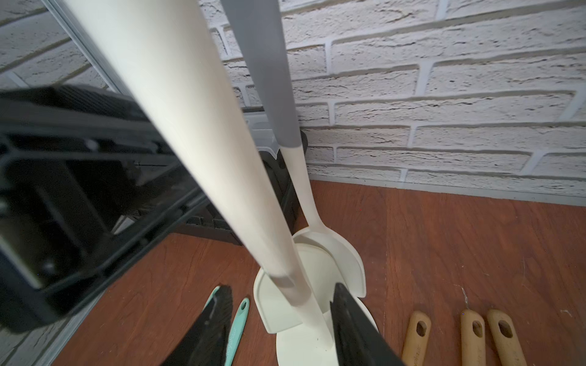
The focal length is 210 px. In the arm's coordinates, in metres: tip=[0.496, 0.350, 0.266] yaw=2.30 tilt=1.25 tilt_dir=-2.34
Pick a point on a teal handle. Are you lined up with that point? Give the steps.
Teal handle: pixel (236, 329)
Going straight down, the gripper lands at: (326, 363)
Gap right in the picture ~ -0.128 m
Gap up in the picture ~ 0.037 m
Picture right, in the arm's axes = (cos(yaw), sin(yaw)) = (cos(2.30), sin(2.30)) = (-0.666, 0.746)
Picture up, in the arm's axes = (-sin(yaw), cos(yaw)) = (-0.746, -0.666)
Move = gap right * picture right + gap up * picture up = -0.128 * (-0.666, 0.746) + 0.037 * (-0.746, -0.666) = (0.058, -0.120) m
Target = tip + move = (0.496, 0.350) + (0.058, -0.120) = (0.554, 0.230) m
Length of the move = sqrt(0.058**2 + (-0.120)**2) = 0.133 m
Lined up (within 0.02 m)? 0.133 >= 0.02, so no
